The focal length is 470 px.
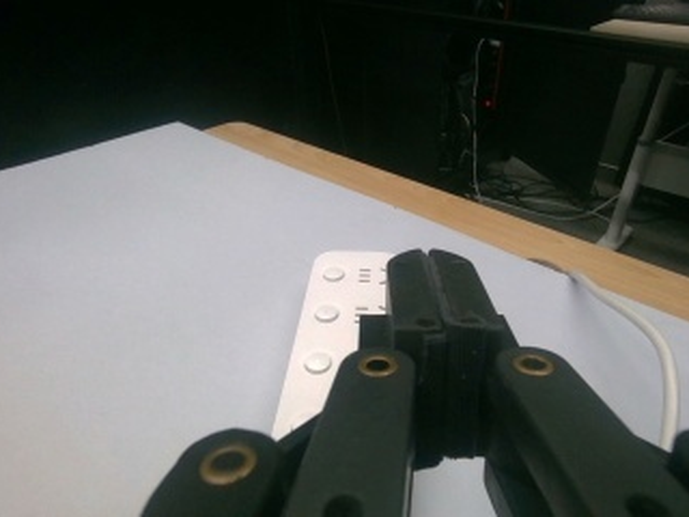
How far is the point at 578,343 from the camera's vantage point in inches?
12.62

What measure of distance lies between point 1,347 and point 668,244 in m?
2.003

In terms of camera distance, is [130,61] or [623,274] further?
[130,61]

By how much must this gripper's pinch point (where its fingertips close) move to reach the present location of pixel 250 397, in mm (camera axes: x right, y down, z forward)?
(-72, 77, 175)

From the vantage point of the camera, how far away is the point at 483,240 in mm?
470

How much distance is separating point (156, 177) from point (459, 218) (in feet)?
1.148

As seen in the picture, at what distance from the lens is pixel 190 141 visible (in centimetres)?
65.2

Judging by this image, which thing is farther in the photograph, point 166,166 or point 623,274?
point 166,166

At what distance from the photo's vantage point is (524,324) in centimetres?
33.8

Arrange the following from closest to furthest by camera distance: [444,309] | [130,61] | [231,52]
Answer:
[444,309] → [130,61] → [231,52]

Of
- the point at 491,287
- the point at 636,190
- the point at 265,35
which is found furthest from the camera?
the point at 636,190

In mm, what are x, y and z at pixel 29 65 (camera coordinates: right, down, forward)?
(-548, -336, 846)

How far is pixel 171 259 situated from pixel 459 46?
179.4 cm

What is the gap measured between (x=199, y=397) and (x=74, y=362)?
0.092 metres

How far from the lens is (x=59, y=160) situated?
59.7 centimetres

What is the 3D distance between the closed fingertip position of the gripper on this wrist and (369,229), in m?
0.343

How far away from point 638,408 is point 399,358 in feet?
0.898

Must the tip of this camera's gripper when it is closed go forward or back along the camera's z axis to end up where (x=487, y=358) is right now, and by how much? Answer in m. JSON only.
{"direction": "back", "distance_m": 0.034}

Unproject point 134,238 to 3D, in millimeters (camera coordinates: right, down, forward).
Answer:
(-192, -19, 442)

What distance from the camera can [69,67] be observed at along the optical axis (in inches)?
35.62

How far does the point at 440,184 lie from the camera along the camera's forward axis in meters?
1.980

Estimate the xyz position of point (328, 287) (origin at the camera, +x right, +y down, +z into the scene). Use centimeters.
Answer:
(-1.1, 2.0, 33.1)

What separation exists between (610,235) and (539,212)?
33.8 centimetres

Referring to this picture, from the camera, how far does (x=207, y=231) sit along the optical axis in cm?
45.1

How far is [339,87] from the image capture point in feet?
5.366

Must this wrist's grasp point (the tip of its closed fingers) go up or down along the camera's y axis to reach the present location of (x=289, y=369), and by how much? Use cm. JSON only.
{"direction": "down", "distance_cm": 5.6}

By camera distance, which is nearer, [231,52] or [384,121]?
[231,52]
